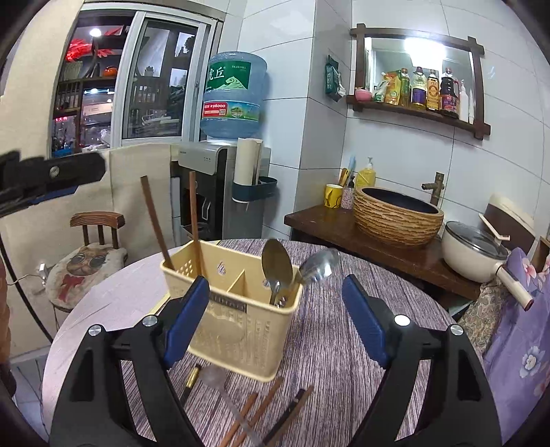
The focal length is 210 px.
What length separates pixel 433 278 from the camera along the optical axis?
494mm

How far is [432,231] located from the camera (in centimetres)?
57.1

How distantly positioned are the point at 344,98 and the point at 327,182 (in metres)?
0.468

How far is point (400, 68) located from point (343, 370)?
1222mm

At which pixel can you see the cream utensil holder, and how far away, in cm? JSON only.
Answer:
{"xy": [237, 323], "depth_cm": 18.3}

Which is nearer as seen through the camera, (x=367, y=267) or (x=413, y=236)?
(x=367, y=267)

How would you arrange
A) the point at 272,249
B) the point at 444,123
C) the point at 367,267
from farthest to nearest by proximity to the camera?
the point at 444,123 → the point at 367,267 → the point at 272,249

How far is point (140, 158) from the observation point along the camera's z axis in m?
0.754

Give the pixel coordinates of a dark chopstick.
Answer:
(285, 415)

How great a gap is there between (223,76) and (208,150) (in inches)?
12.18

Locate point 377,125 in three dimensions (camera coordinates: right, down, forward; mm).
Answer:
(515, -489, 904)

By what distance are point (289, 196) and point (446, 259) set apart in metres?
0.661

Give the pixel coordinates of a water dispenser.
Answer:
(220, 179)

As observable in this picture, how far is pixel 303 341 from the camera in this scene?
0.289 metres

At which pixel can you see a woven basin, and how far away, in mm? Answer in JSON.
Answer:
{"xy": [396, 224], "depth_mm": 587}

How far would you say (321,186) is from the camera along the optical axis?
992 mm

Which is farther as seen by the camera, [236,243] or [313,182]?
[313,182]

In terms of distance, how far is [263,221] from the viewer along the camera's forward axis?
1010mm

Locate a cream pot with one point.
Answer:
(471, 250)

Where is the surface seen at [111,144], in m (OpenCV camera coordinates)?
(-0.690, -0.325, 0.644)

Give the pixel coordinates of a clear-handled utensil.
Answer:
(223, 392)

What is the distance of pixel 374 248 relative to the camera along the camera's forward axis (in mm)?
620

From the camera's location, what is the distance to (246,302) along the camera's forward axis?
167 millimetres
